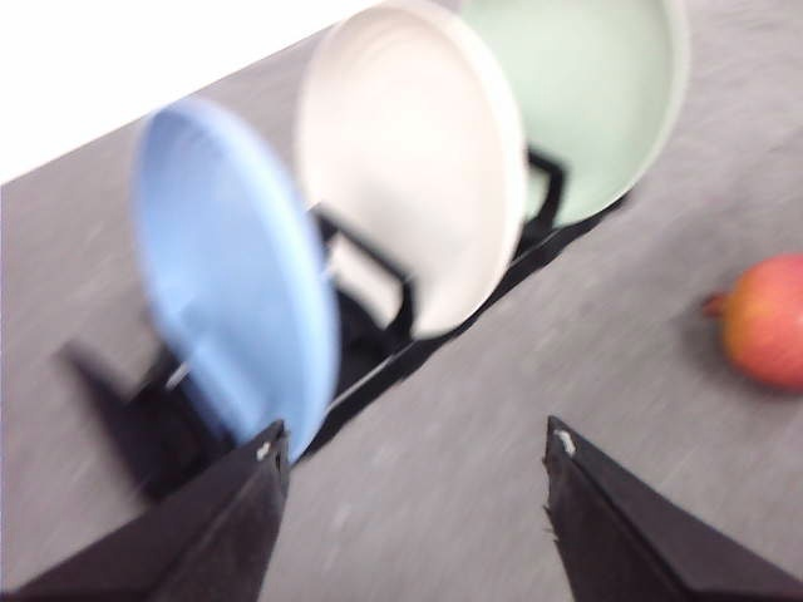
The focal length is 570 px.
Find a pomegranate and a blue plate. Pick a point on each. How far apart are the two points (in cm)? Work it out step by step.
Pomegranate: pixel (759, 312), depth ≈ 33.5 cm
Blue plate: pixel (241, 294), depth ≈ 35.8 cm
Offset across the image ≈ 31.0 cm
Depth offset = 35.8 - 33.5 = 2.3 cm
Straight-line distance = sqrt(offset across the image^2 + depth offset^2) = sqrt(31.0^2 + 2.3^2) = 31.1 cm
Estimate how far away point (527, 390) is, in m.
0.380
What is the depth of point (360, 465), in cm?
35.8
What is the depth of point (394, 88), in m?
0.375
